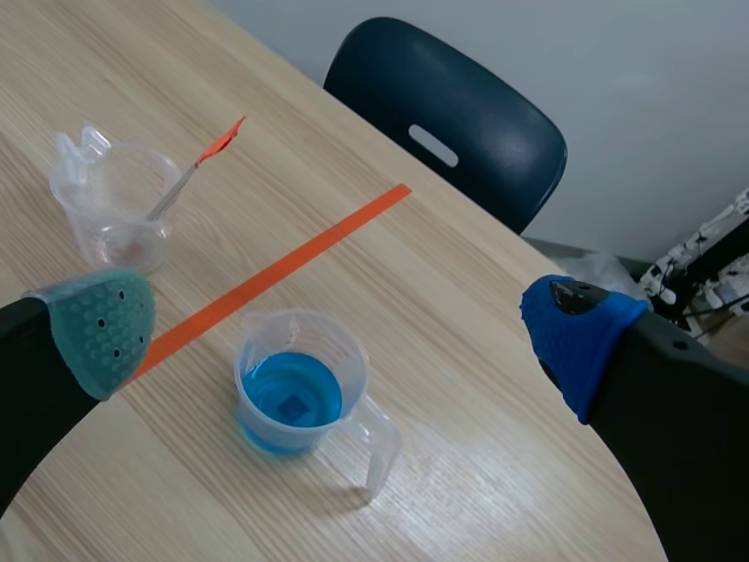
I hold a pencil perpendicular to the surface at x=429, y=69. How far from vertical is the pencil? 43°
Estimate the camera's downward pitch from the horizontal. 49°
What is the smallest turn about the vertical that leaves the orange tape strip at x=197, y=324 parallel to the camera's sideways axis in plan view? 50°
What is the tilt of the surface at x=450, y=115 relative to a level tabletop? 69°
